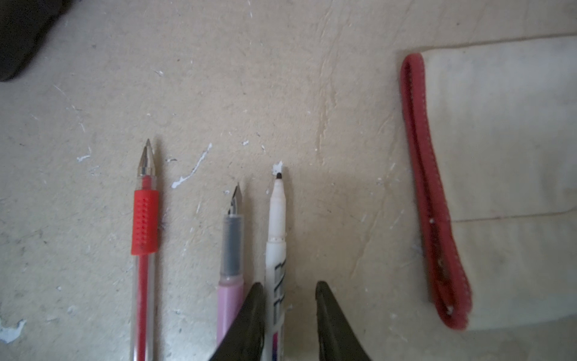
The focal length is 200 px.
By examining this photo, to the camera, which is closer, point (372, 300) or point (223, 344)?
point (223, 344)

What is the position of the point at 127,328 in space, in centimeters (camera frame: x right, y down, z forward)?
(-8.0, 7.0, 10.1)

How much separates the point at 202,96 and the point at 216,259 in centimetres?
8.5

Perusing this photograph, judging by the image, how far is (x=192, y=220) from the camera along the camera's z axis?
10.8cm

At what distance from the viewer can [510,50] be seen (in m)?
0.109

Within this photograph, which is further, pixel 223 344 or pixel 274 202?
pixel 274 202

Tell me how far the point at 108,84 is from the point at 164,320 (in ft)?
0.415

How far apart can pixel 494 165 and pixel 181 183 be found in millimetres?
163

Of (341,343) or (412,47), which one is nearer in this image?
(341,343)

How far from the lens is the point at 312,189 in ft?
0.362

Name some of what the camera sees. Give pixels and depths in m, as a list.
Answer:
- pink pen [232, 243]: 0.102 m
- red pen [144, 225]: 0.099 m
- white pen [276, 219]: 0.100 m

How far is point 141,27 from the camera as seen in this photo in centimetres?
12.3

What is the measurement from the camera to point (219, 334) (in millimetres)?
97

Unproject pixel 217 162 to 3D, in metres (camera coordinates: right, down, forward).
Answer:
(-0.039, -0.009, 0.112)

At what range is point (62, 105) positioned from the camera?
116mm

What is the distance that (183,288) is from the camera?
0.103 m

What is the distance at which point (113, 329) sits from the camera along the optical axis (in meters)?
0.101

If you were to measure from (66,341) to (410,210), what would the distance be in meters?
0.185
